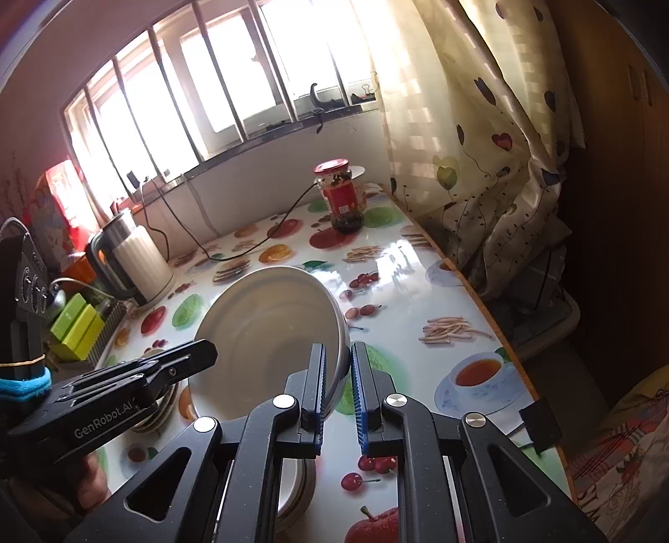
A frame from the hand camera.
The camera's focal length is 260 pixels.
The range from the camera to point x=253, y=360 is 16.0 cm.
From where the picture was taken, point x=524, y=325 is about 53.3 cm away.
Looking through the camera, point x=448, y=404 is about 20.7 cm away.
